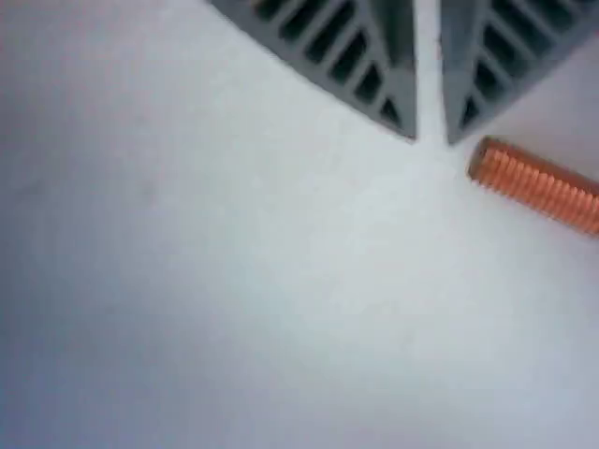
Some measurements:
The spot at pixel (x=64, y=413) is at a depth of 16.3 centimeters.
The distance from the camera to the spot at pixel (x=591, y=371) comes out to 16.4 centimeters.
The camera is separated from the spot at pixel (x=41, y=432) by 16.0 centimeters.
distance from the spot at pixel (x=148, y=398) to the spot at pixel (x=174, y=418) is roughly 1.3 centimeters
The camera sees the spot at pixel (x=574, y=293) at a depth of 17.9 centimeters.
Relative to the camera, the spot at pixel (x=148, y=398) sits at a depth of 16.5 centimeters.
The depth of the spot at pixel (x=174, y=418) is 16.1 centimeters.
